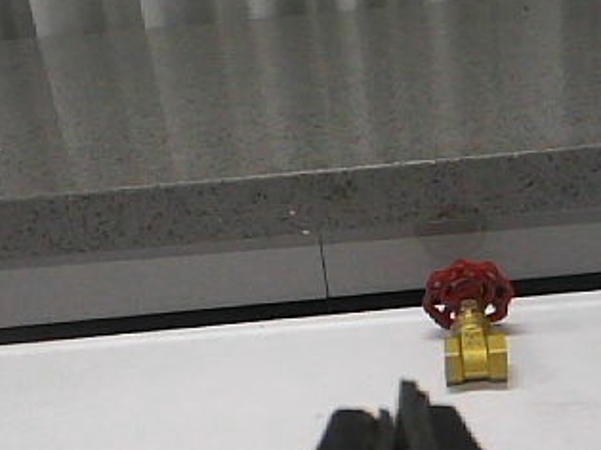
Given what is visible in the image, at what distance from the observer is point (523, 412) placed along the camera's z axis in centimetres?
46.3

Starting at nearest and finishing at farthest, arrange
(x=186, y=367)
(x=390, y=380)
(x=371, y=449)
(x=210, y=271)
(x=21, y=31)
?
(x=371, y=449)
(x=390, y=380)
(x=186, y=367)
(x=210, y=271)
(x=21, y=31)

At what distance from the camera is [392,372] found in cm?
51.7

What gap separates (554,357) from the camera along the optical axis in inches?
19.95

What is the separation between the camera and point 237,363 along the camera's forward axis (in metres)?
0.555

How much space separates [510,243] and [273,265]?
0.489 feet

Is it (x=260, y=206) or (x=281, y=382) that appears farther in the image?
(x=260, y=206)

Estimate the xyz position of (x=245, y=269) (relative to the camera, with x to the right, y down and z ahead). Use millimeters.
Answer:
(-35, 28, 595)

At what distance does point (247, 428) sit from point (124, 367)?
0.113 meters

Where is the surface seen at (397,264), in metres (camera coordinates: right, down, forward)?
(0.061, 0.025, 0.586)

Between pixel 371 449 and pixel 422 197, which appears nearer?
pixel 371 449

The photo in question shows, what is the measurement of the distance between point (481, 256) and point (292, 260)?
0.119 meters

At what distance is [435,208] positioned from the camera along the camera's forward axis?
565 millimetres

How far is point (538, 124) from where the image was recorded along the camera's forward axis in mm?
588

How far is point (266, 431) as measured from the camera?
0.482m

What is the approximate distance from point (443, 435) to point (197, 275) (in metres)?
0.495

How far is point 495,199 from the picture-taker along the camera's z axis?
1.835ft

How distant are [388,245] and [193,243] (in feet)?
0.395

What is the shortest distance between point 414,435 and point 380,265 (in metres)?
0.476

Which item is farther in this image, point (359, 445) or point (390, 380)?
point (390, 380)

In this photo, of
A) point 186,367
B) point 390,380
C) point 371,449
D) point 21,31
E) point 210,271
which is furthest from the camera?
point 21,31

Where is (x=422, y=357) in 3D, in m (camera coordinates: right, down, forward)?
(0.070, 0.076, 0.528)

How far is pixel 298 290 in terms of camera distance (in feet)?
1.969
